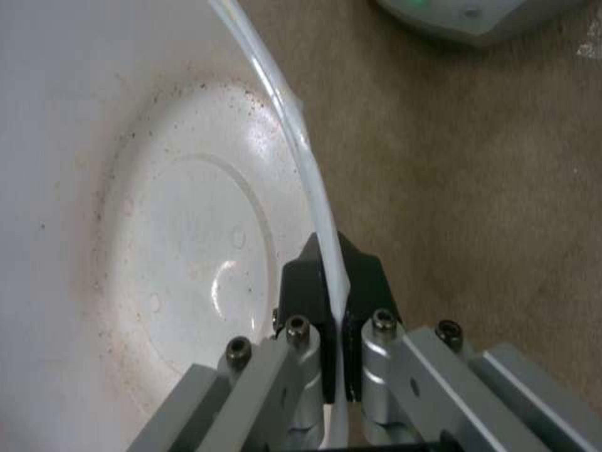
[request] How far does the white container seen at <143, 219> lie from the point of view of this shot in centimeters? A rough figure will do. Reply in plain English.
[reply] About 21 centimeters from the camera.
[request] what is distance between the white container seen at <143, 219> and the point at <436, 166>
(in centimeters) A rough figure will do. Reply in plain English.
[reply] ~63 centimeters
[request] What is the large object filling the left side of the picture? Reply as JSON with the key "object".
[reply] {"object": "white container"}
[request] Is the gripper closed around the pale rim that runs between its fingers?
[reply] Yes, it's gripping the rim.
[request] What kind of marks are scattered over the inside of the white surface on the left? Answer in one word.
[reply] Specks
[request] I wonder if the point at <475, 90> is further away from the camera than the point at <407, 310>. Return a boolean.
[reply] false
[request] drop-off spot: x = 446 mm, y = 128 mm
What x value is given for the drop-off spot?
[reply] 446 mm
